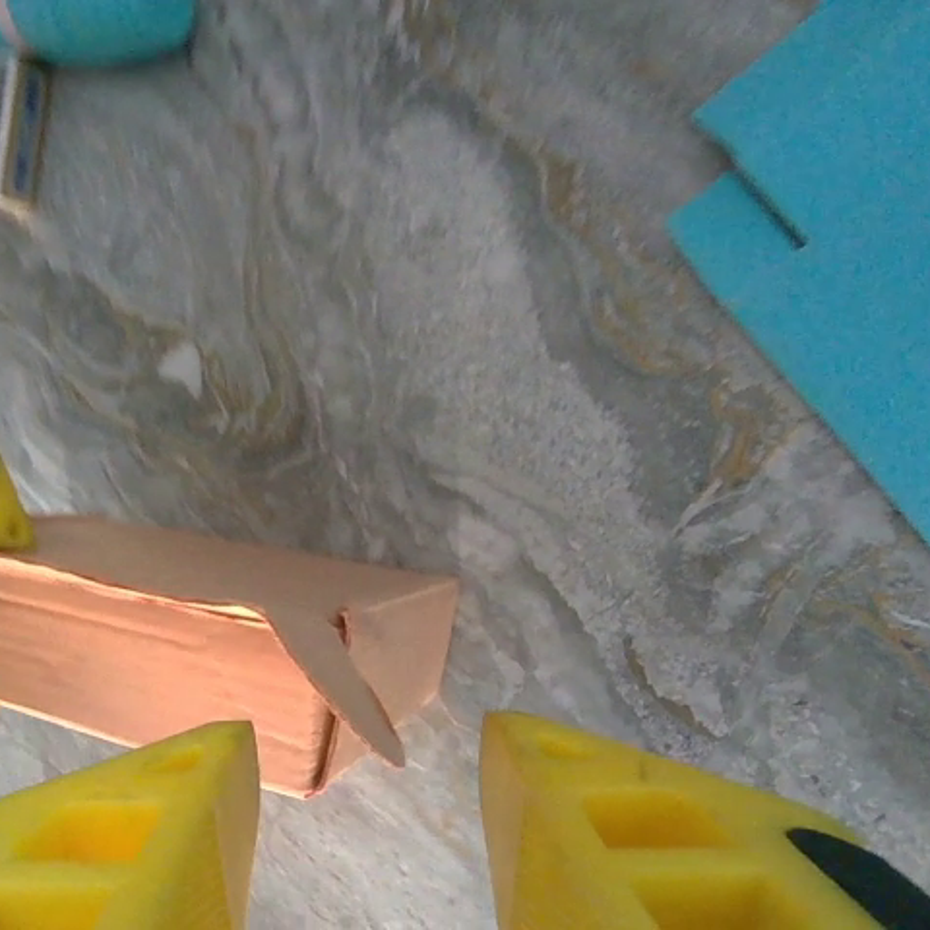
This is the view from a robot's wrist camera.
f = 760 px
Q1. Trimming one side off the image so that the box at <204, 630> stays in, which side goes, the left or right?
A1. right

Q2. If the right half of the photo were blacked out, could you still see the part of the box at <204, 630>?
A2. yes

